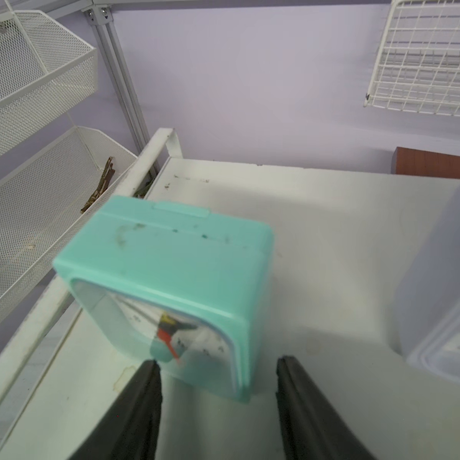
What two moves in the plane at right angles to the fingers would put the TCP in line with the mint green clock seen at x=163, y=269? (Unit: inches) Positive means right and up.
[-0.6, 1.9]
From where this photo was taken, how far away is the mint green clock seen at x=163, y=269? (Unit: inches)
2.7
